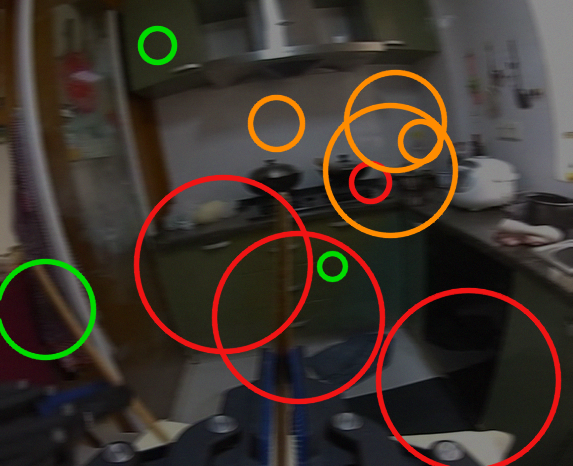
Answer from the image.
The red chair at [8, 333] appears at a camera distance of 78 centimetres.
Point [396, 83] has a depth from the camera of 201 centimetres.
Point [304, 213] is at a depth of 163 centimetres.
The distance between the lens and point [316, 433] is 7 centimetres.
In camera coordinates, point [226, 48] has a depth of 187 centimetres.
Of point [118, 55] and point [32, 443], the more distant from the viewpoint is point [118, 55].
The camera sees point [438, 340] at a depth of 136 centimetres.
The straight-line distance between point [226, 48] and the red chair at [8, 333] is 196 centimetres.
